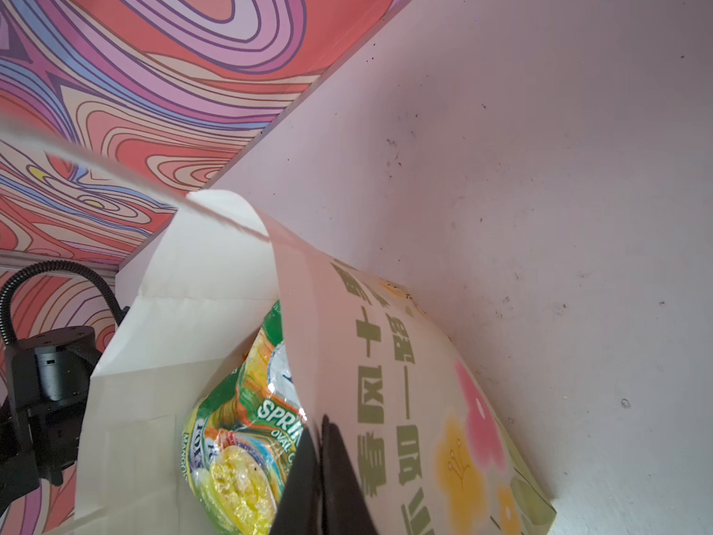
Question: Which of the two, the yellow-green packet at (244,450) or the spot at pixel (387,125), is further from the camera?
Answer: spot at pixel (387,125)

Question: What is the depth value of the spot at pixel (622,92)? Give it in inches. Round it.
Answer: 11

Question: What's the depth to the spot at pixel (553,260)? Give it in inches. Round it.
Answer: 12

Question: How far off is the spot at pixel (638,410) from whoever took this picture? Give it in inches. Round it.
Answer: 10

Question: Distance between the yellow-green packet at (244,450) and the spot at pixel (170,240) please
Give it in inches. Round it.
Answer: 5

Question: How far into the scene is the spot at pixel (243,423), counting from the camera? Give it in inches. Round it.
Answer: 7

Question: How far away from the viewer does the spot at pixel (62,445) sit? Give it in inches. Round it.
Answer: 10

